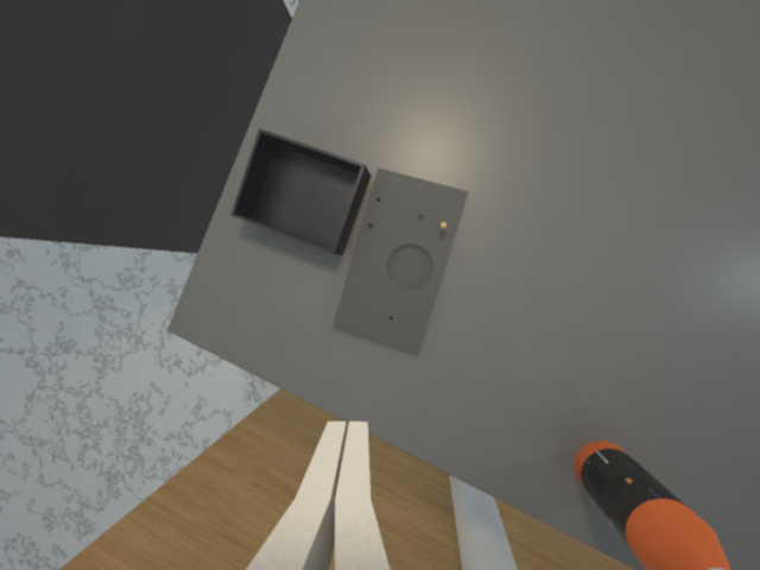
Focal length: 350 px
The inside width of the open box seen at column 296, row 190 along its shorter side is 0.083 m.
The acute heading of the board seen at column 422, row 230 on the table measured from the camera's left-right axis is 74 degrees.
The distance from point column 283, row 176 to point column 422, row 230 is 0.160 m.
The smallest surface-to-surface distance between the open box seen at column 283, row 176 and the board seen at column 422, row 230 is 0.006 m.
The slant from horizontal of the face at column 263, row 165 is 89 degrees.
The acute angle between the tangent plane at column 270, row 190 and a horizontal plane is 0 degrees.
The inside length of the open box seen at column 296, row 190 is 0.105 m.
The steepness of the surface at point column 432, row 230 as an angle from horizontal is 0 degrees.
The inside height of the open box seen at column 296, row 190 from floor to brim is 0.036 m.
